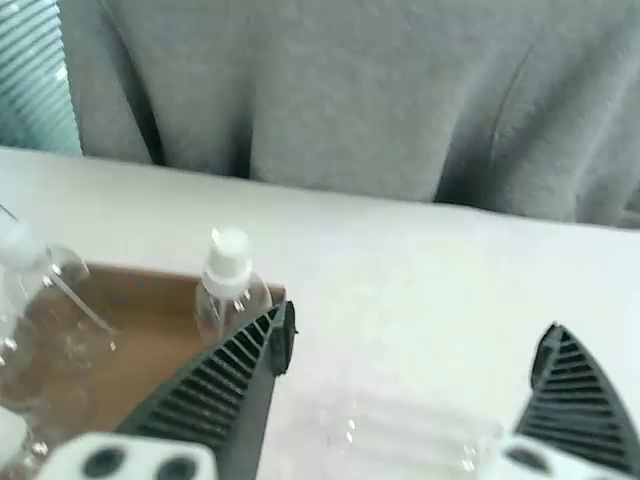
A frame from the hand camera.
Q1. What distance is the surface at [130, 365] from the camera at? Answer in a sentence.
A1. The surface at [130, 365] has a depth from the camera of 12.7 in.

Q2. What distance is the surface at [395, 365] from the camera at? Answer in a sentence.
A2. The surface at [395, 365] has a depth from the camera of 13.5 in.

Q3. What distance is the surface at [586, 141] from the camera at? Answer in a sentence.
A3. The surface at [586, 141] has a depth from the camera of 16.9 in.

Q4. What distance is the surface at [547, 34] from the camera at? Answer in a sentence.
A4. The surface at [547, 34] has a depth from the camera of 14.3 in.

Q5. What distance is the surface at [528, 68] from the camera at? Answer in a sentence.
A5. The surface at [528, 68] has a depth from the camera of 15.1 in.

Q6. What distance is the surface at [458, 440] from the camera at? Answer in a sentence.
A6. The surface at [458, 440] has a depth from the camera of 12.1 in.

